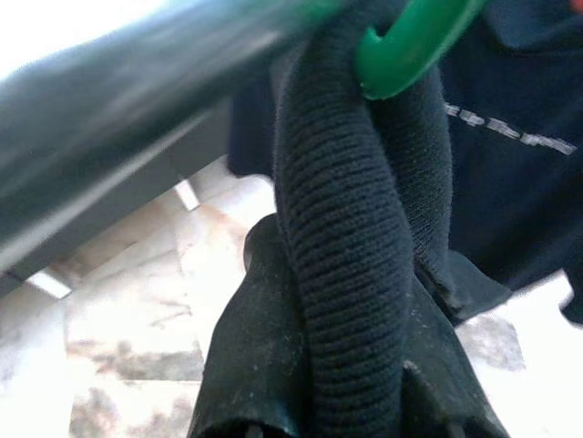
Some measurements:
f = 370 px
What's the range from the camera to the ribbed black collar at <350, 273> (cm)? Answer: 5.5 centimeters
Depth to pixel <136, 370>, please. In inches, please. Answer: 31.9 inches
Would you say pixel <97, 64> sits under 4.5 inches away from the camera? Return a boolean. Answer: true
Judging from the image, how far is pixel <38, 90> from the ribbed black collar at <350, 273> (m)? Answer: 0.077 meters
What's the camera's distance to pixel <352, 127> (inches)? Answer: 2.3 inches
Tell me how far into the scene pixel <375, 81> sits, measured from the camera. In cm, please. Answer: 6.1 centimeters
